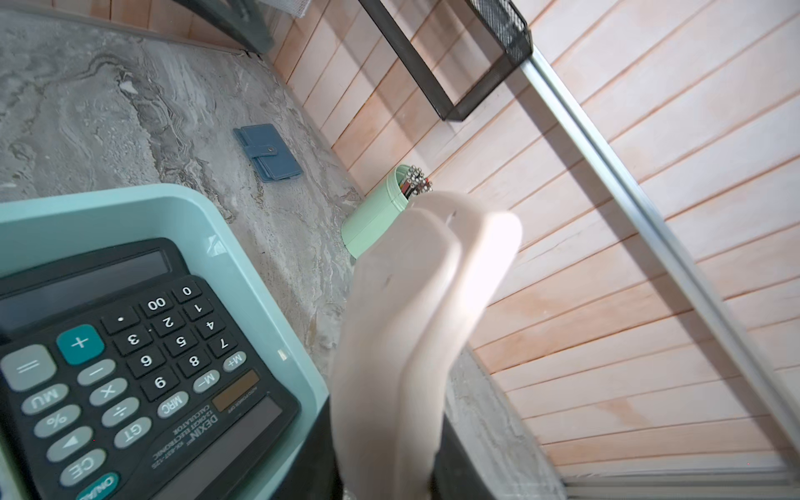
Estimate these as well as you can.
To make the blue wallet as far from the camera as the calculator, which way would the blue wallet need to move, away from the camera or toward the camera? -> Toward the camera
A curtain is raised over the photo from its bottom edge. Which of the blue wallet or the calculator gets covered first? -> The calculator
If someone said the calculator is farther from the camera than the blue wallet, would they be wrong or right? -> Wrong
Is a right pan the correct fix for the blue wallet being off-centre? -> No
A hand reaching in from which edge of the photo is more likely to knock the blue wallet, left or right? -> Left
